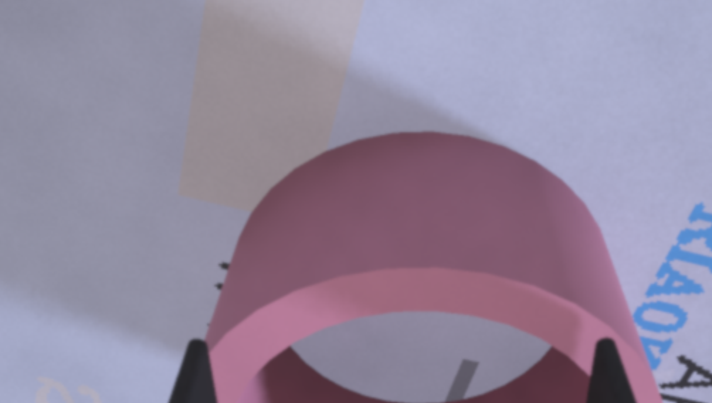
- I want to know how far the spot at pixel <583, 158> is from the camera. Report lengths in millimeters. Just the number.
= 167
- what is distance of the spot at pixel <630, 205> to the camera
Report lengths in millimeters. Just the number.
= 173
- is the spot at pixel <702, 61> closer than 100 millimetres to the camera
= nope
